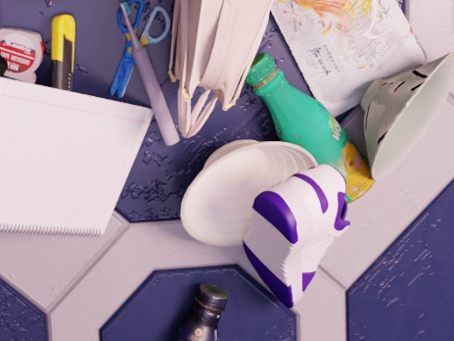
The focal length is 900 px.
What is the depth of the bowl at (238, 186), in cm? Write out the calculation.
Opposite edges: (286, 142), (193, 238)
True size ≈ 16.2 cm
Apparent size = √((286 - 193)² + (238 - 142)²) = 134 px
Depth = focal length × true size / apparent size = 900 × 16.2 / 134 = 108.8 cm
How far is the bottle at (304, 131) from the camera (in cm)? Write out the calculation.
Opposite edges: (249, 72), (371, 187)
True size ≈ 20.4 cm
Apparent size = √((371 - 249)² + (187 - 72)²) = 168 px
Depth = focal length × true size / apparent size = 900 × 20.4 / 168 = 109.3 cm
